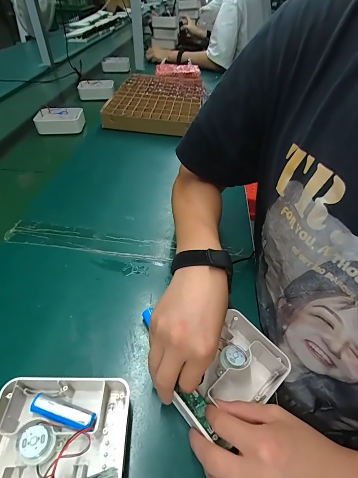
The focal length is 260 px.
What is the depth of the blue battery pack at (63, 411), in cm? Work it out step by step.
Edge pixels: (32, 400), (94, 425)
Physical size ≈ 7.0 cm
Apparent size = √((94 − 32)² + (425 − 400)²) = 67 px
Distance from the camera = focal length × physical size / apparent size = 260 × 7.0 / 67 = 27.2 cm
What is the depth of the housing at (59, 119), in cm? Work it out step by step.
Edge pixels: (33, 121), (85, 119)
Physical size ≈ 15.9 cm
Apparent size = √((85 − 33)² + (121 − 119)²) = 52 px
Distance from the camera = focal length × physical size / apparent size = 260 × 15.9 / 52 = 79.5 cm
